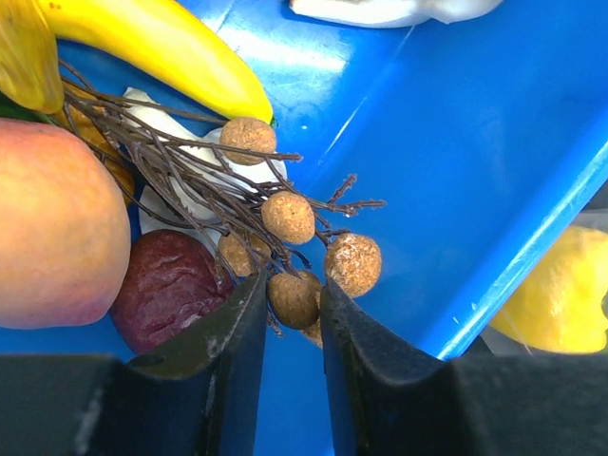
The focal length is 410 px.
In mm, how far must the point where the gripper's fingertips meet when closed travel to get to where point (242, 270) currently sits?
31

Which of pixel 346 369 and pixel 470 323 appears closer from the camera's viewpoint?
pixel 346 369

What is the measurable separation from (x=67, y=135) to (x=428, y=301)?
141mm

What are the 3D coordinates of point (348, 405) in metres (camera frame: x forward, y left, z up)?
(0.088, -0.009, -0.038)

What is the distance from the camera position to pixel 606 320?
0.216 m

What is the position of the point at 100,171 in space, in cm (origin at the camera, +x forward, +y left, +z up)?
(14.7, 7.4, 2.1)

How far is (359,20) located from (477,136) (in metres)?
0.085

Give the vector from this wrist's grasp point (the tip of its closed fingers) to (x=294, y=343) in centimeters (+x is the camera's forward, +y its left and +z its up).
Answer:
(3.5, 0.0, -3.2)

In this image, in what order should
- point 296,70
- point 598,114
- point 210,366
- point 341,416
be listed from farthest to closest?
point 296,70, point 598,114, point 341,416, point 210,366

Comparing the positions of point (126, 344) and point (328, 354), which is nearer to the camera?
point (328, 354)

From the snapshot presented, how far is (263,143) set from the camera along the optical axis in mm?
163

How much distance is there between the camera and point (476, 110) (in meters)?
0.171

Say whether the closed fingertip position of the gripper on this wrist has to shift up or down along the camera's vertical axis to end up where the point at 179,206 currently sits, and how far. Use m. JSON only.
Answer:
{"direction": "up", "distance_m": 0.029}

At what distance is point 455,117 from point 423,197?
0.128 ft

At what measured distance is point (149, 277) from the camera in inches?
6.66

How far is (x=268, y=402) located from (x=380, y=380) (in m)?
0.131

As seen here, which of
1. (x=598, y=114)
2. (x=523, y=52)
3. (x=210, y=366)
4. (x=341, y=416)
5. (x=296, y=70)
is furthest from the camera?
(x=296, y=70)

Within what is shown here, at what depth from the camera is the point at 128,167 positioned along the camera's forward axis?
18.3 cm

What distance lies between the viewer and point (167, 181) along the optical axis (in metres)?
0.166

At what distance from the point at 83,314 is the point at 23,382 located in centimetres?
12.9

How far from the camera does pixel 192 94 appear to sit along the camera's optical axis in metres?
0.176

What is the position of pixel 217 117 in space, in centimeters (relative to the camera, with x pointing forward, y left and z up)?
(19.3, 4.1, 5.2)

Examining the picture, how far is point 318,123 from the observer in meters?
0.224

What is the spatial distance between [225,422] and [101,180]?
10.0 centimetres

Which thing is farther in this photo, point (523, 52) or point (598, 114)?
point (523, 52)

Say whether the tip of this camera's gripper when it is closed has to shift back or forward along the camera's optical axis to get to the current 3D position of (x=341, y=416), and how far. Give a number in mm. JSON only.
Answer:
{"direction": "back", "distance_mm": 51}

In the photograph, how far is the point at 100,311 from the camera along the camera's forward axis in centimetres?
15.3
